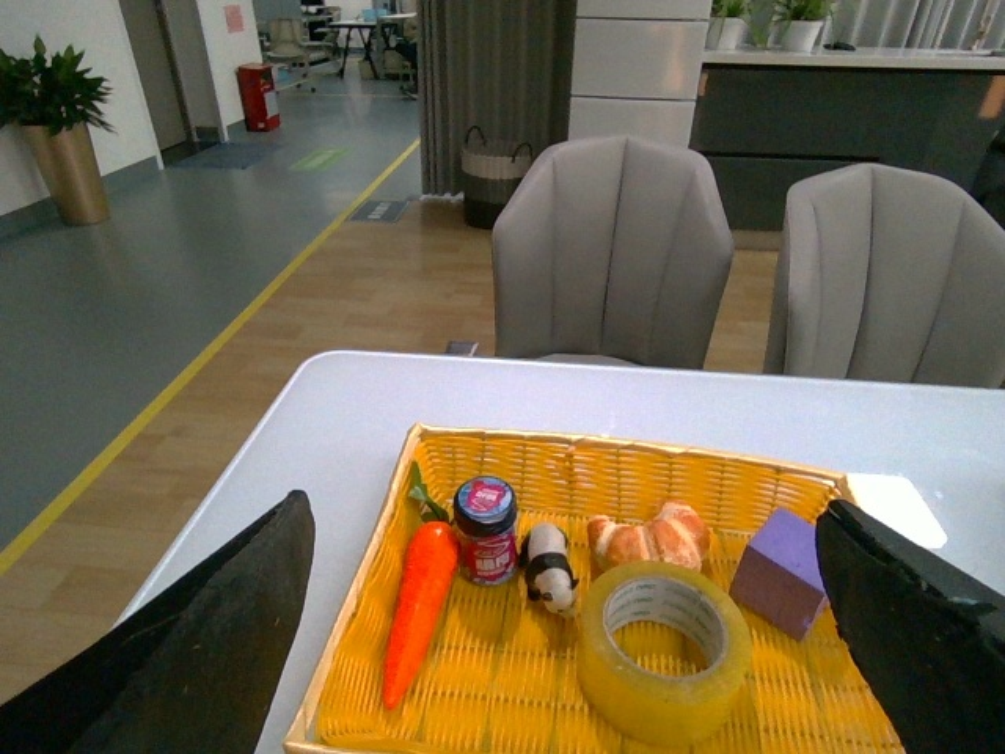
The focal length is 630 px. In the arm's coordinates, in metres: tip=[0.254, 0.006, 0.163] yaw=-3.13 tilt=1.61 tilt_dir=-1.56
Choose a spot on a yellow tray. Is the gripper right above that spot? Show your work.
Yellow tray: at (493, 690)
Going straight down, the gripper lands: below the image
Error right in the image ~ -0.003 m
Error up in the image ~ 0.196 m
Image right, in the arm's axes = (cos(yaw), sin(yaw)) = (cos(-3.13), sin(-3.13)) = (-1.000, -0.012)
Image up, in the arm's axes = (-sin(yaw), cos(yaw)) = (0.012, -1.000)
Move = error right * image right + error up * image up = -0.003 * (-1.000, -0.012) + 0.196 * (0.012, -1.000) = (0.005, -0.196) m
Target = tip + move = (0.254, 0.006) + (0.005, -0.196) = (0.259, -0.190) m
Distance to move = sqrt(0.005**2 + (-0.196)**2) = 0.196 m
Lined up (within 0.02 m)? 0.196 >= 0.02, so no
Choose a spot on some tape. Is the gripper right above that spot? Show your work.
Tape: at (665, 710)
Going straight down, the gripper lands: below the image
Error right in the image ~ 0.098 m
Error up in the image ~ 0.157 m
Image right, in the arm's axes = (cos(yaw), sin(yaw)) = (cos(-3.13), sin(-3.13)) = (-1.000, -0.012)
Image up, in the arm's axes = (-sin(yaw), cos(yaw)) = (0.012, -1.000)
Move = error right * image right + error up * image up = 0.098 * (-1.000, -0.012) + 0.157 * (0.012, -1.000) = (-0.096, -0.158) m
Target = tip + move = (0.254, 0.006) + (-0.096, -0.158) = (0.158, -0.152) m
Distance to move = sqrt((-0.096)**2 + (-0.158)**2) = 0.185 m
Lined up (within 0.02 m)? 0.185 >= 0.02, so no
